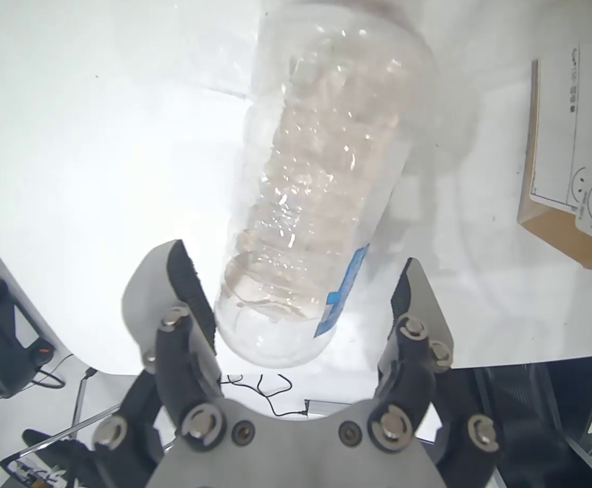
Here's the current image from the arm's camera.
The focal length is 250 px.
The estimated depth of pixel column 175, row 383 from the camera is 68 mm.
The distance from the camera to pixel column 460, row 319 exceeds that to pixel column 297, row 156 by 78 mm.
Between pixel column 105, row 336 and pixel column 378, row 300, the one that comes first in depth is pixel column 378, row 300.
